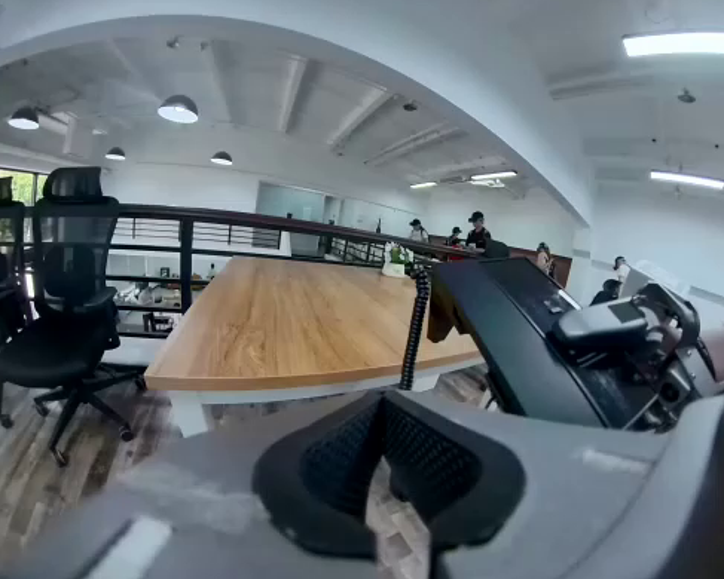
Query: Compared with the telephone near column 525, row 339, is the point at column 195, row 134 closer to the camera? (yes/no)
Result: no
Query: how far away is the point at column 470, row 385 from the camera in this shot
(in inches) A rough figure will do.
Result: approximately 60 in
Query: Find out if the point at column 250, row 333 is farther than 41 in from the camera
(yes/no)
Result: no
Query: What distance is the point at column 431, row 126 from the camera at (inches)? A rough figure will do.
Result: approximately 142 in
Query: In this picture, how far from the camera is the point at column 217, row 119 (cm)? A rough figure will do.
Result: approximately 389 cm
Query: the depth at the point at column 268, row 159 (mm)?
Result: approximately 4974 mm
